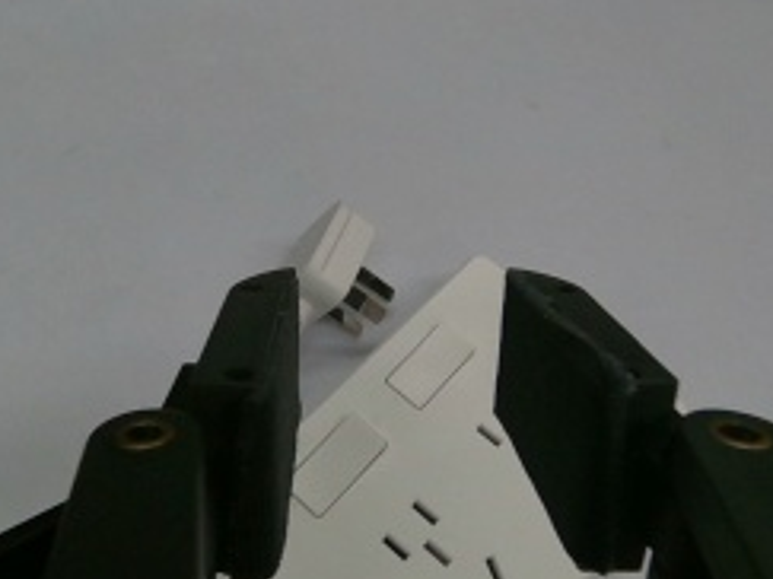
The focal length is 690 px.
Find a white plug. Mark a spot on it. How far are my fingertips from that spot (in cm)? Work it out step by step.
Where the fingertips would meet: pixel (412, 367), depth ≈ 11.4 cm
White plug: pixel (345, 294), depth ≈ 21.3 cm
Ahead = object depth − fingertip depth = 21.3 − 11.4 = 9.9 cm
Right of the fingertips ≈ -1.2 cm
Down from the fingertips ≈ -1.6 cm
Straight-line distance = √(ahead² + right² + down²) = √(9.9² + (-1.2)² + (-1.6)²) = 10.1 cm
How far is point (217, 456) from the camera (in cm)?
7.9
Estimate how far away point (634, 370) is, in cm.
8.0
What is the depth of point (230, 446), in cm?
7.9
